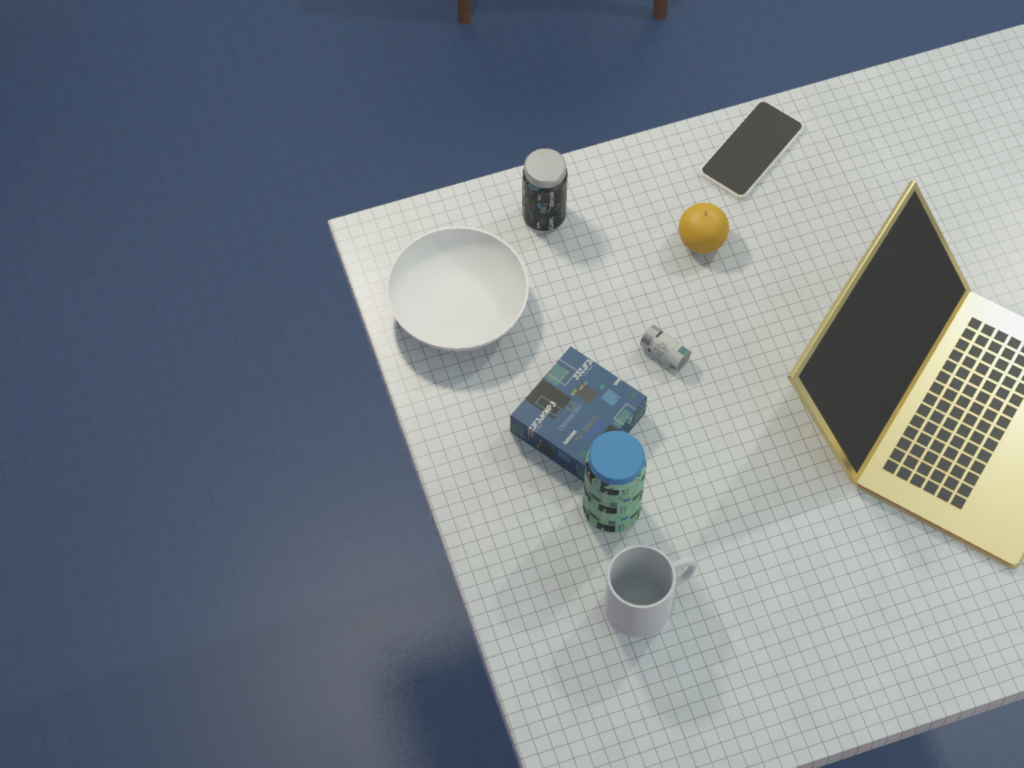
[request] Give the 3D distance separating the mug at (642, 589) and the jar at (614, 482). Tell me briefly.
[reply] Around 17 cm.
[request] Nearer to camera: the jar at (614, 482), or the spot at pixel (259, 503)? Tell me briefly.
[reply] The jar at (614, 482), I think.
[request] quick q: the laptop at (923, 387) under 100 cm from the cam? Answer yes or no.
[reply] No
